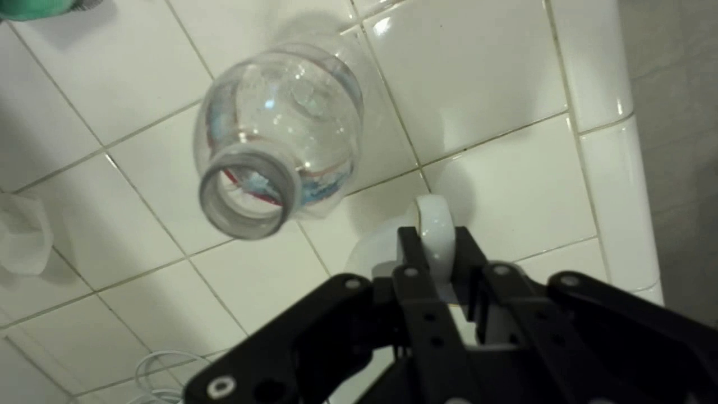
How far from the camera would you say the point at (335, 20) is? Reply in plain English.
Answer:
In this image, the depth of the point at (335, 20) is roughly 27.0 cm.
Which is nearer to us in this shot, the point at (158, 363) or the curved white handle seen at (436, 217)? Reply in plain English.
Answer:
When the point at (158, 363) and the curved white handle seen at (436, 217) are compared by distance to the camera, the closer is the curved white handle seen at (436, 217).
Am I right that the point at (235, 49) is closer to the camera than the point at (252, 270), or not?
Answer:
Yep
If you measured straight from the curved white handle seen at (436, 217) to the point at (495, 86) with a ruler, what would you get? Reply in plain English.
Answer:
The Euclidean distance from the curved white handle seen at (436, 217) to the point at (495, 86) measures 16.0 cm.
distance from the point at (235, 49) to the point at (477, 80)? Reply in plain English.
Answer:
distance from the point at (235, 49) to the point at (477, 80) is roughly 16.7 cm
I'd like the distance from the camera to the point at (477, 80). Reply in plain English.
Answer:
The camera's distance to the point at (477, 80) comes out to 27.9 cm.
From the camera, how far is the point at (495, 86)? Reply in plain English.
Answer:
In this image, the depth of the point at (495, 86) is roughly 28.0 cm.
Looking at this photo, what's the depth of the point at (54, 99)? Reply in plain English.
Answer:
The point at (54, 99) has a depth from the camera of 31.1 cm.
